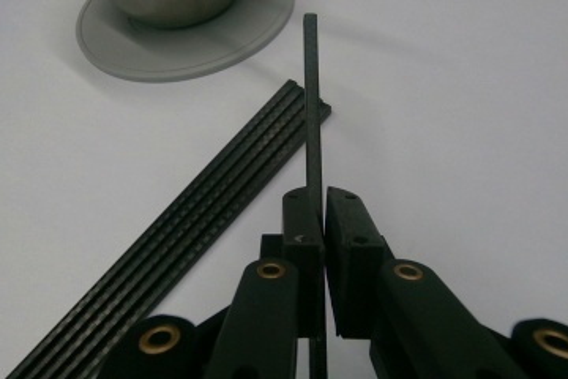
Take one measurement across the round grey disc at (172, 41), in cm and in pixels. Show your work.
Actual span ≈ 13.4 cm
Endpoints: (79, 41), (269, 41)
Span in pixels = 269 - 79 = 190 px
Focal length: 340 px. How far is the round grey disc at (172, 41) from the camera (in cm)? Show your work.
Depth = focal length × actual span / span in pixels = 340 × 13.4 / 190 = 24.0 cm
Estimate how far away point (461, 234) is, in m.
0.150
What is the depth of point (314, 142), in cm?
11.2
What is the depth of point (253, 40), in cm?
22.2
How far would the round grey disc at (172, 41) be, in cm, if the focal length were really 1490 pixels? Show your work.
Depth = focal length × actual span / span in pixels = 1490 × 13.4 / 190 = 105.1 cm
